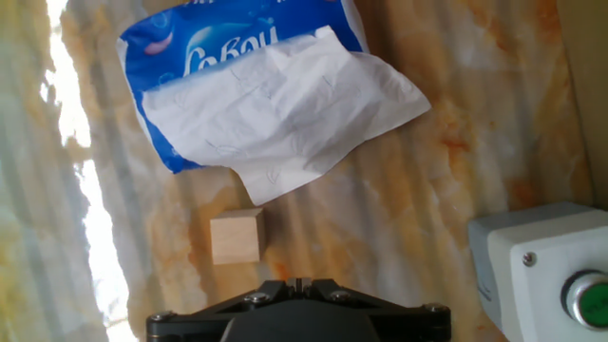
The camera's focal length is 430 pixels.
1. quick one: does the blue tissue pack move right or left to get to the green button?
right
2. The green button is where the small wooden block near (x=237, y=226) has to end up. Which way does it move, left or right?
right
3. Picture-wise, does getting the blue tissue pack to the green button require moving it down or up?
down
